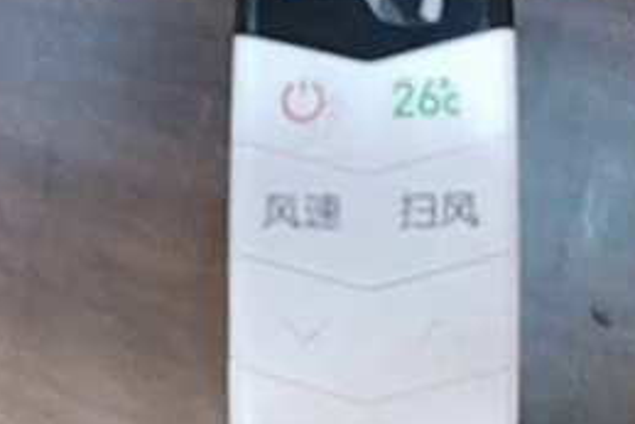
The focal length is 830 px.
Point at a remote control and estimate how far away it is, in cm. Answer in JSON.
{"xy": [371, 204], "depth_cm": 7.9}
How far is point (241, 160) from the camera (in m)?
0.080
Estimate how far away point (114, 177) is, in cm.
10.9
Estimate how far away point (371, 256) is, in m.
0.079
